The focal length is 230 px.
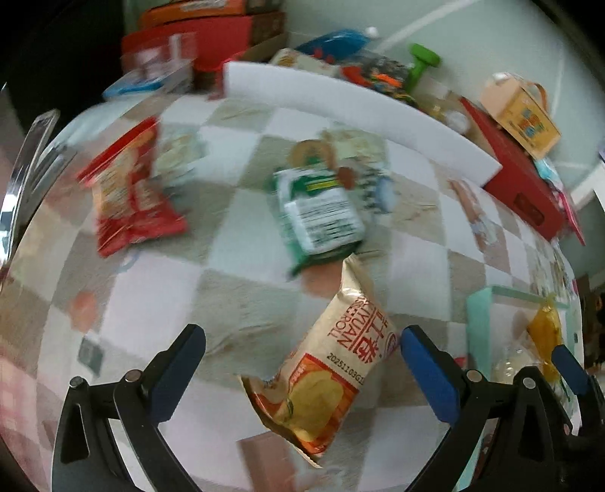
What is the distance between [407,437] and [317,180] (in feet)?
0.617

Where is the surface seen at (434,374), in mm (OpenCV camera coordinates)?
(52, 45, 72)

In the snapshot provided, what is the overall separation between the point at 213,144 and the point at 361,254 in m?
0.155

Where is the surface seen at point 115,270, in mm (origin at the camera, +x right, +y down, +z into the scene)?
(-127, 7, 121)

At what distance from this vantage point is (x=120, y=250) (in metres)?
0.127

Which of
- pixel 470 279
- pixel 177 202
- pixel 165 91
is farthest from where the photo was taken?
pixel 165 91

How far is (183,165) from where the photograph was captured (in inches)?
6.39

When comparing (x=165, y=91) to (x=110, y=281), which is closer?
(x=110, y=281)

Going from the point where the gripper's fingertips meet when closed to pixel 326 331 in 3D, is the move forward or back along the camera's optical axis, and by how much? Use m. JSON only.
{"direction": "back", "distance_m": 0.030}

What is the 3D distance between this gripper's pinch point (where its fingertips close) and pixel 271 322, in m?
0.017

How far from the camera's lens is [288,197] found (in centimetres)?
13.7

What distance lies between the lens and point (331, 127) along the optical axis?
213 millimetres

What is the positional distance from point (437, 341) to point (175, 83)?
48.4 centimetres

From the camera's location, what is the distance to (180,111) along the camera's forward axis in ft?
0.615

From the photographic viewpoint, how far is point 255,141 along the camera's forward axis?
0.185 metres

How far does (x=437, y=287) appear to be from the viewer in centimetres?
16.4

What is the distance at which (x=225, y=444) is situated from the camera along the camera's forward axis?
9.7 centimetres

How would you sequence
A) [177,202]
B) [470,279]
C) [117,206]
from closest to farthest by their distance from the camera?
[117,206]
[177,202]
[470,279]

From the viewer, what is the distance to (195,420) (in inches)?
3.89

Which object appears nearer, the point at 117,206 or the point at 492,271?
the point at 117,206

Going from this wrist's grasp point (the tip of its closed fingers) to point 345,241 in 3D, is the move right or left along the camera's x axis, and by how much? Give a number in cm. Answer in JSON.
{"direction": "right", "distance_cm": 2.6}

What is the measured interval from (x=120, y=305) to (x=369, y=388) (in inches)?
6.57

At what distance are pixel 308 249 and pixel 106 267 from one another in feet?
0.462

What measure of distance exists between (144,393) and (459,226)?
0.883 feet

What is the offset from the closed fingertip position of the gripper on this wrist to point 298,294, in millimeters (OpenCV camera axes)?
(-2, -14, 11)

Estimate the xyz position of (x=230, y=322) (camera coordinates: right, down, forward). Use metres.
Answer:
(-0.041, 0.035, 0.127)
